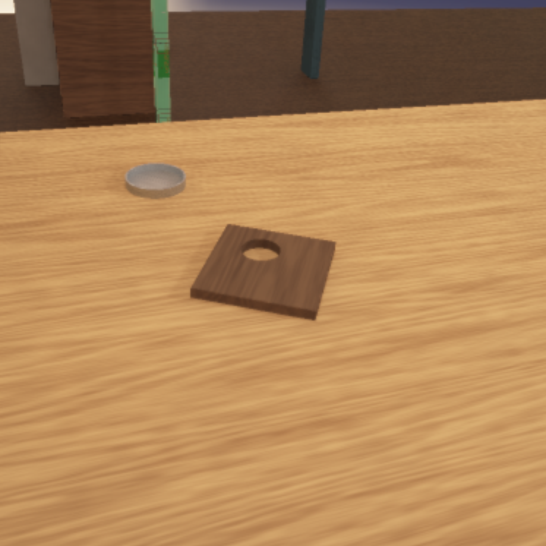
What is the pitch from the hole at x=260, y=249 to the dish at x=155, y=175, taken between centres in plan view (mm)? ~144 mm.
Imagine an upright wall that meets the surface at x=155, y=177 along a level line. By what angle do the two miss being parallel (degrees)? ~89°.
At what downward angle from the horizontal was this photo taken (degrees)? ~35°.
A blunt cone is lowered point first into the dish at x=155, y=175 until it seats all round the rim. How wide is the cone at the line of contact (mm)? ~49 mm.
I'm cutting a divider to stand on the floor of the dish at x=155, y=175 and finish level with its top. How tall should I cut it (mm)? ~6 mm.
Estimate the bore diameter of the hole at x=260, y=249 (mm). ~29 mm.
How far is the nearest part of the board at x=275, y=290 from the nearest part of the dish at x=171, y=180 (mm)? ~74 mm.
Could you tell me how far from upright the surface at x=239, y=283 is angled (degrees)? ~90°.
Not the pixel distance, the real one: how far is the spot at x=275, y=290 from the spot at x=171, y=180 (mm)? ~187 mm.
